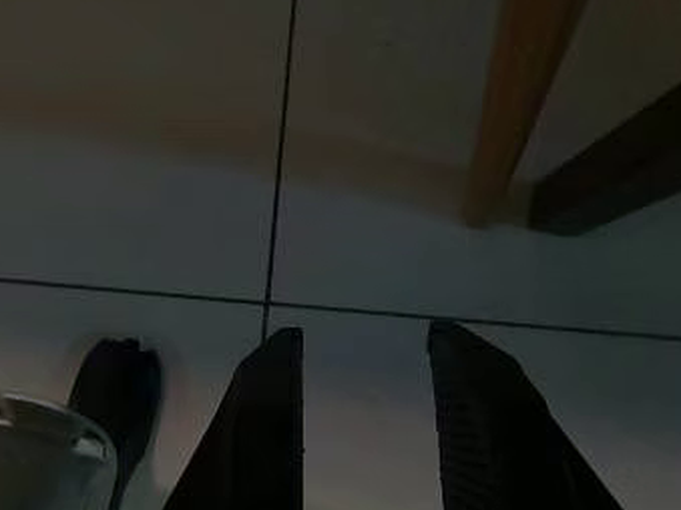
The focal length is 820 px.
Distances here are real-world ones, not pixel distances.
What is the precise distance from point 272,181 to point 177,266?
4.33 inches

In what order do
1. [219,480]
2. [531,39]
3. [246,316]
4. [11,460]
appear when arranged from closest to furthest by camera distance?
[219,480] < [11,460] < [531,39] < [246,316]

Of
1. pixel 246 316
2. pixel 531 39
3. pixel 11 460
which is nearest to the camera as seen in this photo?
pixel 11 460

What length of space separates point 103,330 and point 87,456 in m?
0.37

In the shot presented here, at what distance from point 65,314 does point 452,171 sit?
35.5 cm

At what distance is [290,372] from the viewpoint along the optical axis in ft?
0.29

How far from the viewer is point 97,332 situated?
2.184 ft

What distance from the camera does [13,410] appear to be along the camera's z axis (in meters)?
0.30

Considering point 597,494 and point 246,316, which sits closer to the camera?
point 597,494

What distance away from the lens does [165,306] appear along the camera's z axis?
674mm

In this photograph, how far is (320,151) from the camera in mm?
714

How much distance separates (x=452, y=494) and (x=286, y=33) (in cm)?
68.3

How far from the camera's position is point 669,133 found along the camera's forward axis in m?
0.49

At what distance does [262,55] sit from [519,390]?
0.67 m

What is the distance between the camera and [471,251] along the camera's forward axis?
2.313 feet

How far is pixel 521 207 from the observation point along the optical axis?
28.26 inches

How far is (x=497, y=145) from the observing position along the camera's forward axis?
597 millimetres

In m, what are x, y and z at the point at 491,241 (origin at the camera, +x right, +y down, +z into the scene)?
(0.129, -0.011, 0.709)

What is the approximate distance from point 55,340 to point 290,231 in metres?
0.22

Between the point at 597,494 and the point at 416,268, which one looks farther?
the point at 416,268

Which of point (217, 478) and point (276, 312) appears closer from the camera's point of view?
point (217, 478)

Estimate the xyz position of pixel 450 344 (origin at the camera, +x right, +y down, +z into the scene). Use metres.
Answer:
(0.013, 0.011, 0.101)

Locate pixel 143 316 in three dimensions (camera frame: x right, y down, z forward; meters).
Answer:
(-0.167, 0.052, 0.671)
